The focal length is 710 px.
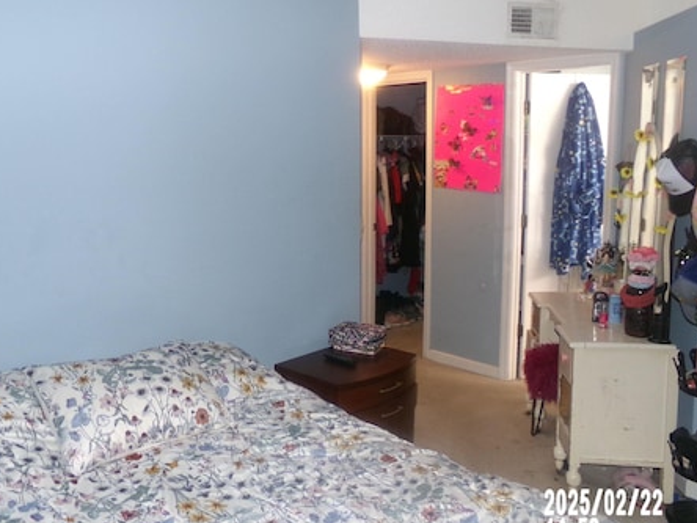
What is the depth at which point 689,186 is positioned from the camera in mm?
2944

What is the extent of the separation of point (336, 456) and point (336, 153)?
1.70m

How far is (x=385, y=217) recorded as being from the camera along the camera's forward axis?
18.4ft

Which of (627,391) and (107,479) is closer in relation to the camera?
(107,479)

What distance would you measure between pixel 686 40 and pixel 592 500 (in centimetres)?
218

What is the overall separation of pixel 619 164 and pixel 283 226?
1973mm

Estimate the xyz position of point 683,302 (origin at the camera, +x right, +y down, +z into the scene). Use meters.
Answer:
(1.38, 0.17, 2.96)

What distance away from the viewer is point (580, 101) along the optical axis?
4.69 metres

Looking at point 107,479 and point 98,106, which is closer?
point 107,479

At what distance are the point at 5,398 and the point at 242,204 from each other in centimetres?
130

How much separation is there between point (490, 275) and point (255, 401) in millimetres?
2523

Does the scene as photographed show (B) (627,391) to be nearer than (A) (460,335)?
Yes

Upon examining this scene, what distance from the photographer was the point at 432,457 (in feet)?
7.57

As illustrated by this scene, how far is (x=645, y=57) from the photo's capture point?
12.4ft

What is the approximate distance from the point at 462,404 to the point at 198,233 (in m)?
2.23

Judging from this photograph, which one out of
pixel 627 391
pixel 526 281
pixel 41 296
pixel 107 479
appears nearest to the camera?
pixel 107 479

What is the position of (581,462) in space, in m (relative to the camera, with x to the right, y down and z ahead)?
(1.07, 0.92, 3.33)

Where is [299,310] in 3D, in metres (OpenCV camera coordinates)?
(-0.24, 0.24, 3.46)

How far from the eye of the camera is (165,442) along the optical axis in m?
2.41

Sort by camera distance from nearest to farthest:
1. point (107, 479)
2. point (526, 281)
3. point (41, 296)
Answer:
point (107, 479)
point (41, 296)
point (526, 281)

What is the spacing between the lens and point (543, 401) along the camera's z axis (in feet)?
12.9

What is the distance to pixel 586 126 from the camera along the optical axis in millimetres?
4690

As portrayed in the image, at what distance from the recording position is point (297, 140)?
3.34 meters
